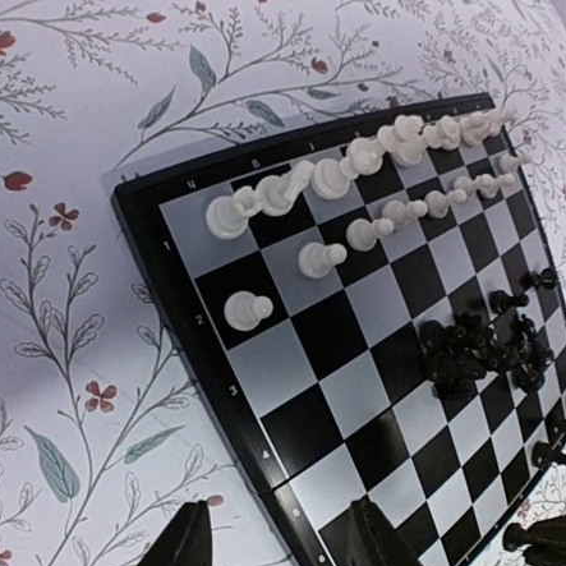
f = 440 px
Operator: Sideways distance, fingertips to the chessboard seen at (321, 396)? A rough figure will do.
Robot: Roughly 18 mm right for the chessboard seen at (321, 396).
Operator: Looking at the gripper, is the stray black pawn seen at (502, 300) off to its left or its right?
Robot: Should be right.
Operator: What's the distance to the stray black pawn seen at (502, 300) from the camera position? A rough figure will do.
Robot: 245 mm, roughly.
Operator: How far must the jaws travel forward to reach the level of the chessboard seen at (321, 396)? A rough figure will do.
Robot: Around 91 mm to go.
